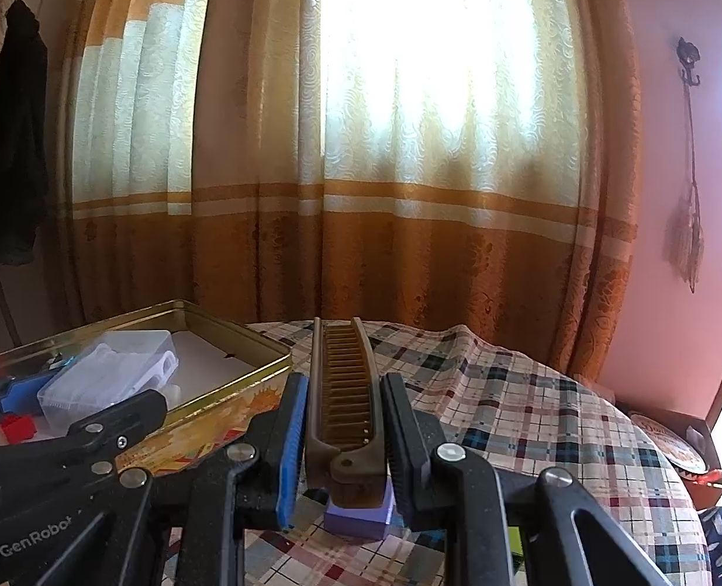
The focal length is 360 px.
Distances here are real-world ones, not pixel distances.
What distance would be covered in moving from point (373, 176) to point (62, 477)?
71.7cm

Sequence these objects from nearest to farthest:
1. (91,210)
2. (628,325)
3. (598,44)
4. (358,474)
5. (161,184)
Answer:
(358,474) < (598,44) < (628,325) < (161,184) < (91,210)

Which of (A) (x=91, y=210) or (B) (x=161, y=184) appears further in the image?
(A) (x=91, y=210)

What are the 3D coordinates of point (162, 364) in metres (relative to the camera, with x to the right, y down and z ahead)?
(-0.102, 0.037, 0.163)

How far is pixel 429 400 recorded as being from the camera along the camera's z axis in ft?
1.073

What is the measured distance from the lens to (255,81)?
0.688 meters

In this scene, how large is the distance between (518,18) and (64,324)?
2045mm

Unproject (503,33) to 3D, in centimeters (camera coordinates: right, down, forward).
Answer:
(28.4, -50.1, 52.1)

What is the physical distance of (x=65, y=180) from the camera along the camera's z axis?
3.495 feet

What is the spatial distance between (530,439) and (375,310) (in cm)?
51.8

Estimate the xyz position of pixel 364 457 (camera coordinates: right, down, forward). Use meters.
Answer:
(0.001, 0.043, 0.088)

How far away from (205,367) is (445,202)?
52.0 centimetres

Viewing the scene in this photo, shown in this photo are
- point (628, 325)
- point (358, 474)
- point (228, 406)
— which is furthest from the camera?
point (628, 325)

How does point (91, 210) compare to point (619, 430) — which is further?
point (91, 210)

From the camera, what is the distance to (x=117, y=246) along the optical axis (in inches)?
39.68

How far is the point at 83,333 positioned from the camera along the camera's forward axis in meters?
0.288

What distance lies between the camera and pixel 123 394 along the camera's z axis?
12.8 centimetres

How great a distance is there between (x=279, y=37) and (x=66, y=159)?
1087 millimetres

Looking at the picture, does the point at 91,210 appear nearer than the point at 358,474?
No

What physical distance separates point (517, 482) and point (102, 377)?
0.173m

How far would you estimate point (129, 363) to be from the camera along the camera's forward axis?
0.495 feet

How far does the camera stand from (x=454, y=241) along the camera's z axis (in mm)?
661

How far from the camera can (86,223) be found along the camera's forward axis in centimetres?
106.6
